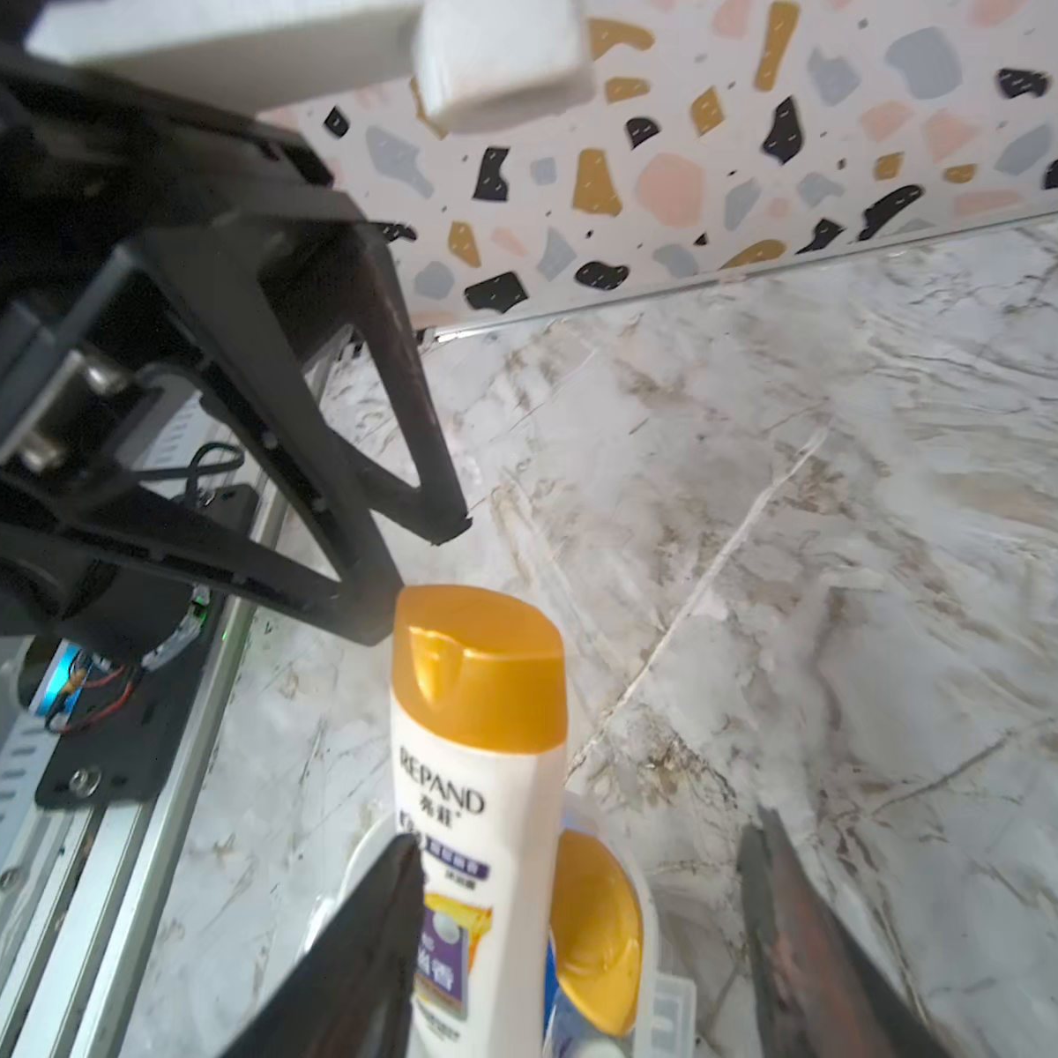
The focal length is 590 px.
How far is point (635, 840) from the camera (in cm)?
26.0
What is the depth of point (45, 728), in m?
0.339
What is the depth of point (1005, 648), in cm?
27.4
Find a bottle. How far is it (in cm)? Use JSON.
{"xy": [480, 648], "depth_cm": 10.8}
